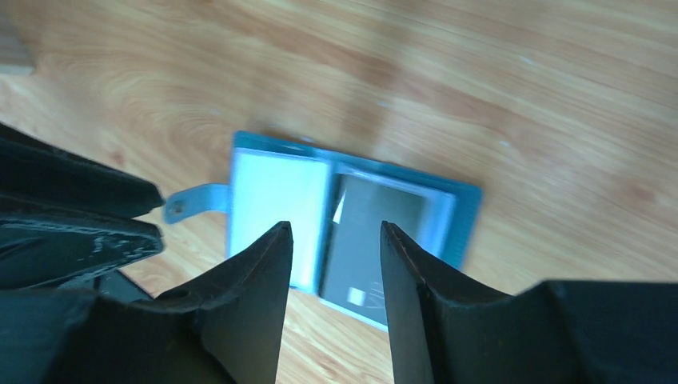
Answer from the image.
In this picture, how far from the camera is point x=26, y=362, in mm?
30mm
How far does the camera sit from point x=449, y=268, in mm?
93mm
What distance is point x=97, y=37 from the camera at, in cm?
29cm
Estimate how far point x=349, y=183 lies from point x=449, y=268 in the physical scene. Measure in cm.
11cm
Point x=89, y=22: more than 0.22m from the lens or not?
yes
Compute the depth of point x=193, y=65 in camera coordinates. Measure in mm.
250mm
